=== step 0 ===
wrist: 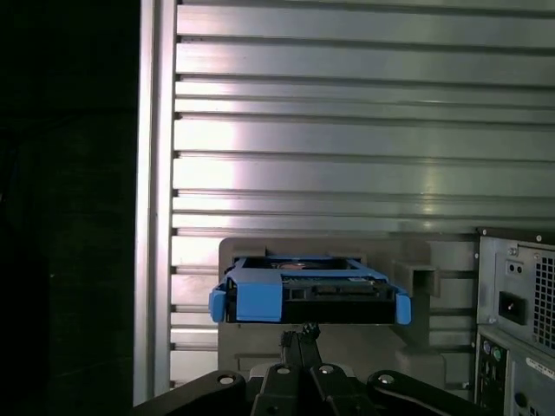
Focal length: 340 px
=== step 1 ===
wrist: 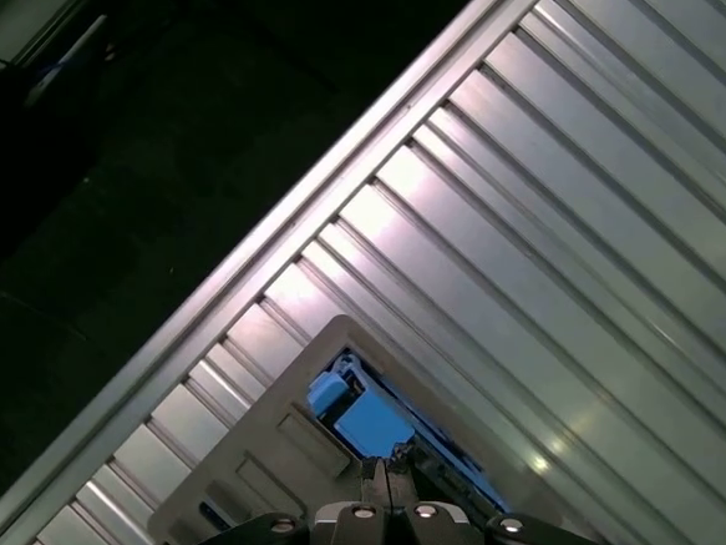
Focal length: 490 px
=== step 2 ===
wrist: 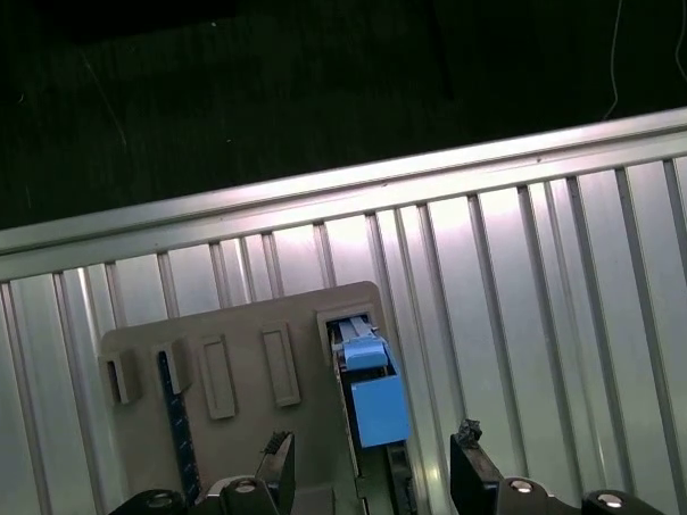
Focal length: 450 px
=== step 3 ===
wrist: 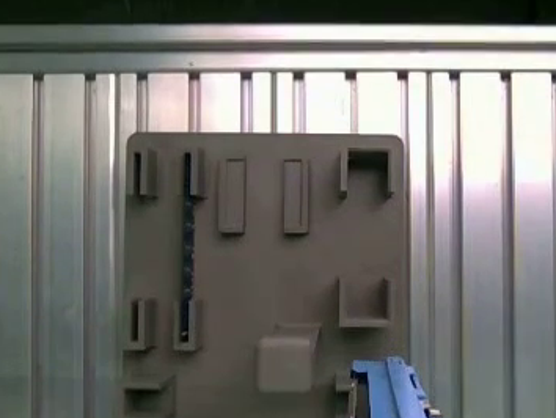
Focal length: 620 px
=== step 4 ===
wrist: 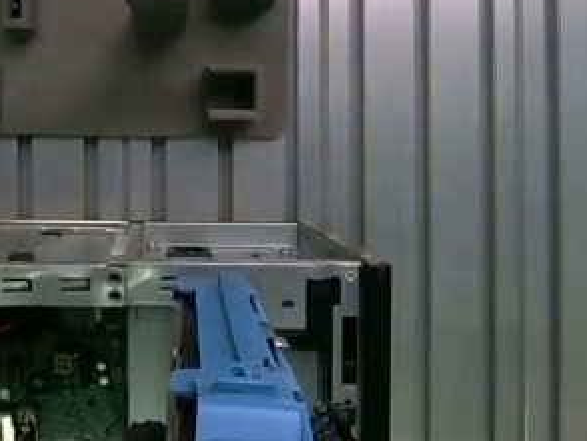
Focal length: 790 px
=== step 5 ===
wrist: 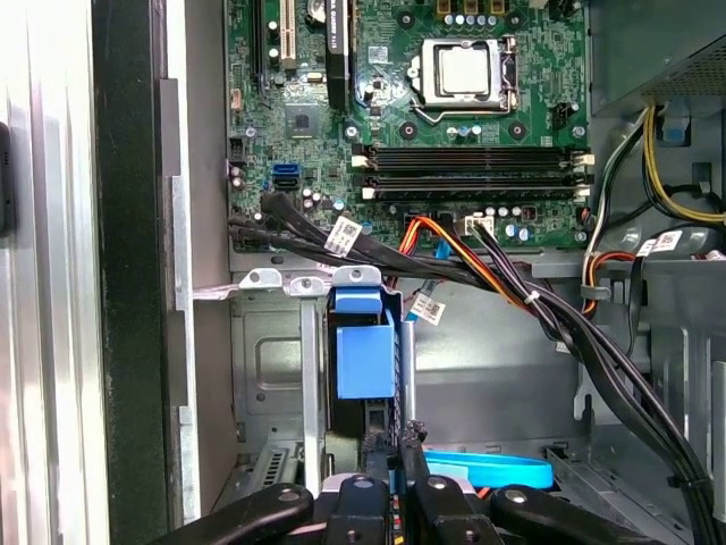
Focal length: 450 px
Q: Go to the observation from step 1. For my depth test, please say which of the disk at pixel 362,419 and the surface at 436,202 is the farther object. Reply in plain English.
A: The surface at 436,202, it's more distant.
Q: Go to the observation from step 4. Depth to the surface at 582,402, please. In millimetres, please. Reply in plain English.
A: Its depth is about 517 mm.
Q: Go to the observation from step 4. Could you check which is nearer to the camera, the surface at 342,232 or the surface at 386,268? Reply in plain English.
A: Closer: the surface at 386,268
